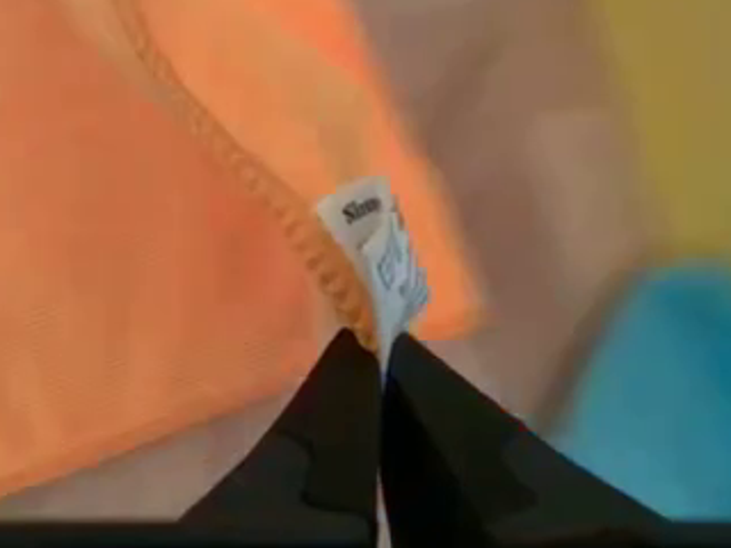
Roughly how far is the point at <601, 67> from the point at <69, 407> in the actual scene, in centimeters? No need to be exact. Reply in plain English.
A straight line from the point at <601, 67> to the point at <69, 407> would be 22 centimeters long.

How far into the scene is the point at <474, 366>, counting from the camera, in centimeters? No need to be exact. Reply in plain English.
From the viewpoint of this photo, the point at <474, 366> is 25 centimeters away.

How far from the point at <389, 37> is the point at <145, 17>, in centimeters? No need to be exact. Reply in plain English.
A string stretched from the point at <145, 17> to the point at <389, 37> would measure 8 centimeters.

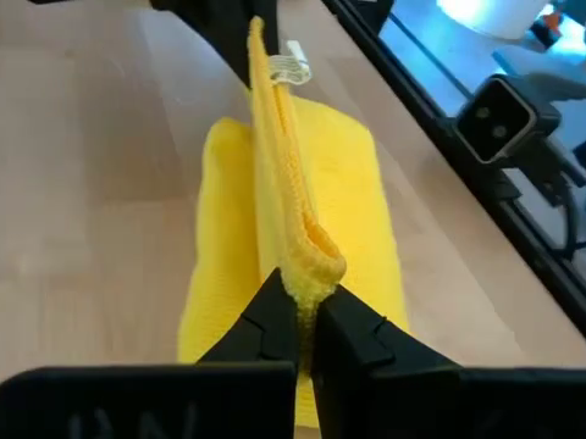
Roughly how far is the point at <79, 146> from the point at <170, 121> in the actual scene, in centimeters? No need to be exact. Reply in plain English.
A straight line from the point at <79, 146> to the point at <170, 121> would be 5 centimeters long.

How far into the scene is the point at <370, 359>, counting from the camera, in centimeters? No need to be exact. Reply in plain English.
From the viewpoint of this photo, the point at <370, 359> is 6 centimeters away.

How far from the point at <370, 359> is the point at <139, 323>, in centimeters? No need to be exact. Reply in plain English.
A string stretched from the point at <139, 323> to the point at <370, 359> would measure 12 centimeters.

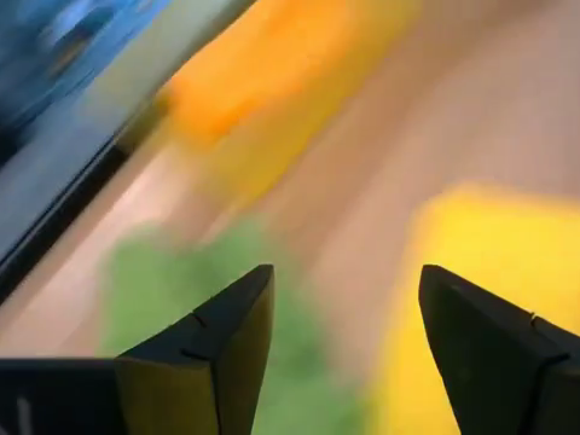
Roughly how far is the point at <187, 175> from the point at <545, 247> in the actual scene, in centimeters? No need to be exact. Reply in plain English.
A straight line from the point at <187, 175> to the point at <545, 247> would be 27 centimeters long.

How far into the scene is the point at <104, 174>, counting from the camera, in centimeters? No need to be exact. Reply in plain English.
From the viewpoint of this photo, the point at <104, 174> is 38 centimeters away.

How far from the point at <154, 112> is the point at <104, 174>, in centimeters? No need to be exact. Reply in plain English.
A string stretched from the point at <104, 174> to the point at <154, 112> would measure 8 centimeters.

